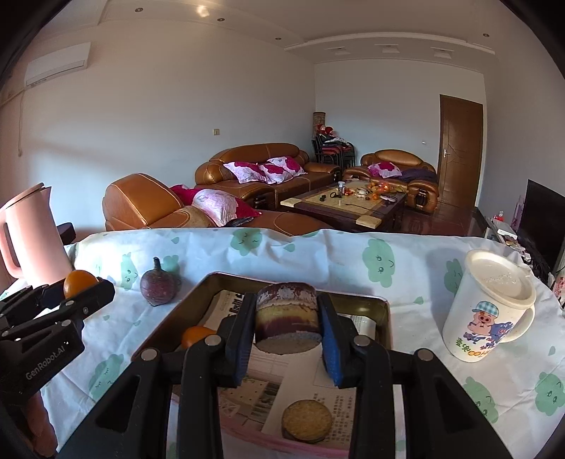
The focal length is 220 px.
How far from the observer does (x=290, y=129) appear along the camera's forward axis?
11.815 feet

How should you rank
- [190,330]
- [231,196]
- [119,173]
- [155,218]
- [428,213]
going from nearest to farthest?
[190,330]
[155,218]
[231,196]
[119,173]
[428,213]

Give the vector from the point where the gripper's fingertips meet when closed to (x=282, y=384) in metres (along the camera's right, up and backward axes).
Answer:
(-0.003, -0.088, -0.033)

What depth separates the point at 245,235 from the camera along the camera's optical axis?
0.299m

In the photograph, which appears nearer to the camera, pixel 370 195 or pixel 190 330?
pixel 190 330

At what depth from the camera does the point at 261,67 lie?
8.690 feet

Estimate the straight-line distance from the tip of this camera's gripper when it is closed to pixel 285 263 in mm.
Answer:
132

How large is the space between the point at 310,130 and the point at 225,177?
2.639 meters

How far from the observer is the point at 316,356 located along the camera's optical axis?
18.9 centimetres

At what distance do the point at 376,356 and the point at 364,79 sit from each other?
475.7 centimetres

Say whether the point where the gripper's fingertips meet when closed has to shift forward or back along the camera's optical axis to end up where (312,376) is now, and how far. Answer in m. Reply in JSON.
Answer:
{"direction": "forward", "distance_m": 0.040}

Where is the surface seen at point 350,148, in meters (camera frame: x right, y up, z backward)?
(1.279, 1.842, -3.783)

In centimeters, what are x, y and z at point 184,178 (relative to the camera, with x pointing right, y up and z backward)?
(-122.6, 79.4, -238.0)

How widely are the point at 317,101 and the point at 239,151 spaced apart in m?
2.576

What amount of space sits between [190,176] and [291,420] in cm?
278.6

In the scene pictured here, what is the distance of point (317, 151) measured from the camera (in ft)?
12.736

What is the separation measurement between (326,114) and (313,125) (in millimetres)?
382

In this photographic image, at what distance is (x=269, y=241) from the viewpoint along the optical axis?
285 millimetres

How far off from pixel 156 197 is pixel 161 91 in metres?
1.737

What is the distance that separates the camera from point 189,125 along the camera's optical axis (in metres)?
2.192

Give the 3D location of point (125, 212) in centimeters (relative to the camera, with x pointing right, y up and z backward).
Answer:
(-97.4, 18.9, -106.0)

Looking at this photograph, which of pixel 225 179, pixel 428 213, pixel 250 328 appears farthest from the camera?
pixel 428 213

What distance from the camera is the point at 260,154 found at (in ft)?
9.430

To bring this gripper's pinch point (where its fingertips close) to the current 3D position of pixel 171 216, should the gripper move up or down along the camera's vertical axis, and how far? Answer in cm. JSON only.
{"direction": "up", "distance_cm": 18.0}

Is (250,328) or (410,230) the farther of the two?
(410,230)

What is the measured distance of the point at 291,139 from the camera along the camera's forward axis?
3.686 metres

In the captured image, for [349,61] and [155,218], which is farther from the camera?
[349,61]
